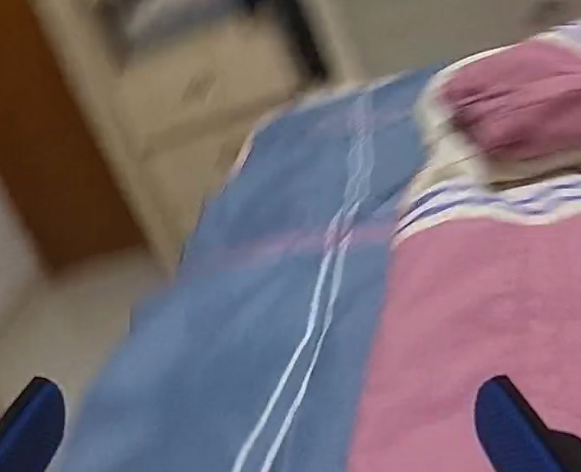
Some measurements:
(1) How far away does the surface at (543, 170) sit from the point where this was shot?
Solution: 14.2 in, roughly.
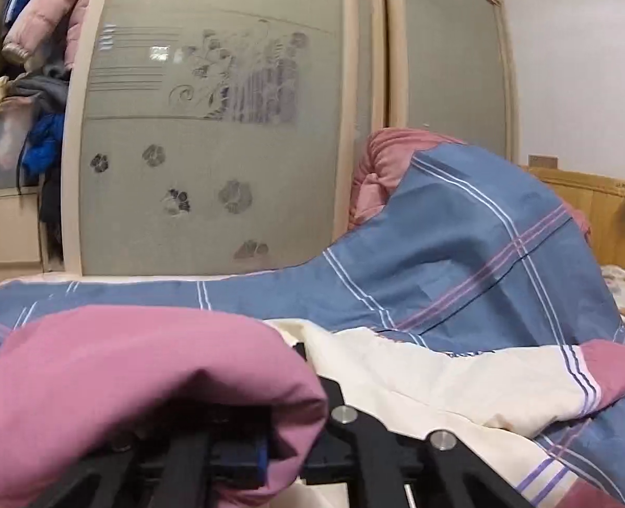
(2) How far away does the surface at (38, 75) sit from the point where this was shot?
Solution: 23.0 in, roughly.
